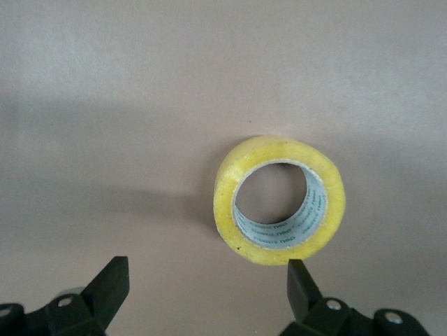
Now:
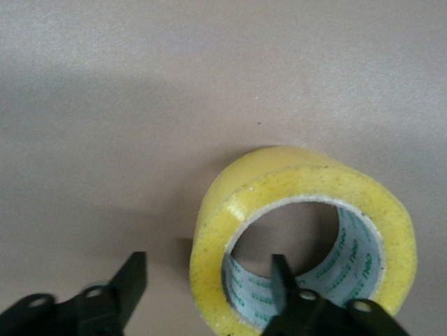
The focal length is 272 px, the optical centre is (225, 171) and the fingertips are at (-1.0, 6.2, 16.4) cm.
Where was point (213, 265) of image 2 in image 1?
[227, 203]
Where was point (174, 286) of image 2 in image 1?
[197, 231]
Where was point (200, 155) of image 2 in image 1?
[215, 143]
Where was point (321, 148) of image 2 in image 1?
[290, 134]
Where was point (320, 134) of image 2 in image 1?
[289, 126]
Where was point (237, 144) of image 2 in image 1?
[237, 135]
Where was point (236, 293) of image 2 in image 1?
[241, 225]
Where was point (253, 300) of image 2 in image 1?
[252, 231]
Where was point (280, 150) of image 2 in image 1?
[263, 136]
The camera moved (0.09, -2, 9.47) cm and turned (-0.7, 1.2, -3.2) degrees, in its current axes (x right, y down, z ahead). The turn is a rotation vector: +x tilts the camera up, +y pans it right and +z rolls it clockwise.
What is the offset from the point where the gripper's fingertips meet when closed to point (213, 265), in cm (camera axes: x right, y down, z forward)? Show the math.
Same point in image 1: (227, 203)
Lens distortion: small
Without the rotation = (227, 203) rotated by (0.7, -1.2, 3.2) degrees = (220, 200)
Shift in y = 200 - 265 = -65 px
Pixels from centre = 200 - 171 = 29 px
Depth = (focal length * move down - pixels from centre * move ahead) / shift = (272 * (-2) - 29 * 9.47) / (-65) = (-544 - 274.63) / (-65) = -818.63 / (-65) = 12.6 cm
Right of the camera = (x - centre x) * depth / focal length = (213 - 225) * 12.6 / 272 = -0.6 cm
Down from the camera = (y - centre y) * depth / focal length = (265 - 171) * 12.6 / 272 = 4.4 cm
From the fingertips = (right, down, depth) - fingertips = (-0.6, 4.4, 12.6) - (-1.0, 6.2, 16.4) = (0.4, -1.8, -3.8) cm
Between the fingers? no
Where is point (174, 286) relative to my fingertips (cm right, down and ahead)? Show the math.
Same point in image 1: (197, 231)
Lens distortion: small
Without the rotation = (197, 231) rotated by (0.7, -1.2, 3.2) degrees = (188, 226)
Shift in y = 226 - 286 = -60 px
Pixels from centre = 226 - 171 = 55 px
Depth = (focal length * move down - pixels from centre * move ahead) / shift = (272 * (-2) - 55 * 9.47) / (-60) = (-544 - 520.85) / (-60) = -1064.85 / (-60) = 17.7 cm
Right of the camera = (x - centre x) * depth / focal length = (174 - 225) * 17.7 / 272 = -3.3 cm
Down from the camera = (y - centre y) * depth / focal length = (286 - 171) * 17.7 / 272 = 7.5 cm
From the fingertips = (right, down, depth) - fingertips = (-3.3, 7.5, 17.7) - (-1.0, 6.2, 16.4) = (-2.3, 1.3, 1.3) cm
Between the fingers? maybe
